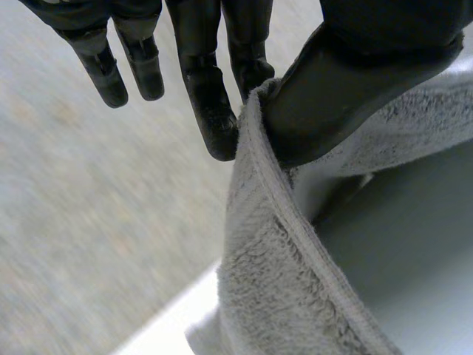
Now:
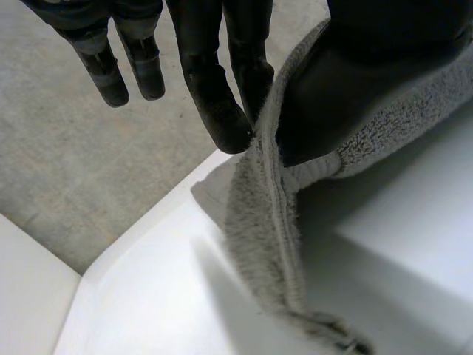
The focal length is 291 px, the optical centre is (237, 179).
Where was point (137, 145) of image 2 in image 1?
[133, 261]
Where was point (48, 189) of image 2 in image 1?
[27, 311]
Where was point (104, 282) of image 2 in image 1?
out of view
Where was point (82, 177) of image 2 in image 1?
[68, 296]
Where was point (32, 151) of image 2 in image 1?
[20, 268]
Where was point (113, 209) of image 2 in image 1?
[97, 333]
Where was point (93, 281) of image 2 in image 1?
out of view
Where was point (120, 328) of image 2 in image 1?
out of view
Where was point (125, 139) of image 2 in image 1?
[121, 254]
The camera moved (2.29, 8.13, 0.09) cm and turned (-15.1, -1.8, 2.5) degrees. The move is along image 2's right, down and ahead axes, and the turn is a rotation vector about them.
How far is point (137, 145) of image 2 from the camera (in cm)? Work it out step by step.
Match in image 1: (133, 261)
Lens distortion: small
With the camera's turn undone = (133, 261) rotated by (15.1, 1.8, -2.5) degrees = (149, 186)
Shift in y = 186 − 145 = 41 px
Pixels from centre = 186 − 179 = 7 px
Depth = (focal length × move down − pixels from centre × move ahead) / shift = (291 × 8.13 − 7 × 0.09) / 41 = (2365.83 − 0.63) / 41 = 2365.2 / 41 = 57.7 cm
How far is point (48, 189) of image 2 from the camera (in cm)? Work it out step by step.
Match in image 1: (27, 311)
Lens distortion: small
With the camera's turn undone = (27, 311) rotated by (15.1, 1.8, -2.5) degrees = (60, 233)
Shift in y = 233 − 189 = 44 px
Pixels from centre = 233 − 179 = 54 px
Depth = (focal length × move down − pixels from centre × move ahead) / shift = (291 × 8.13 − 54 × 0.09) / 44 = (2365.83 − 4.86) / 44 = 2360.97 / 44 = 53.7 cm
